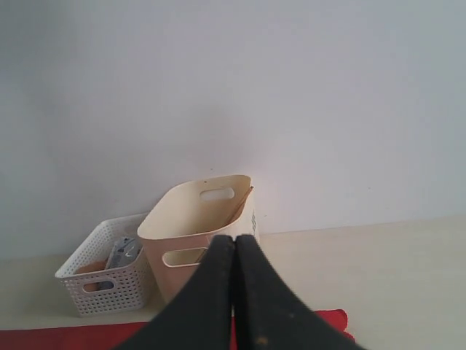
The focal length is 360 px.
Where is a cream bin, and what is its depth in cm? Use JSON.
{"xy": [197, 219], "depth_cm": 77.7}
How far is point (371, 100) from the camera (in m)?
0.64
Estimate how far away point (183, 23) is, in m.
0.65
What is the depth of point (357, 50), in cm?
61.9
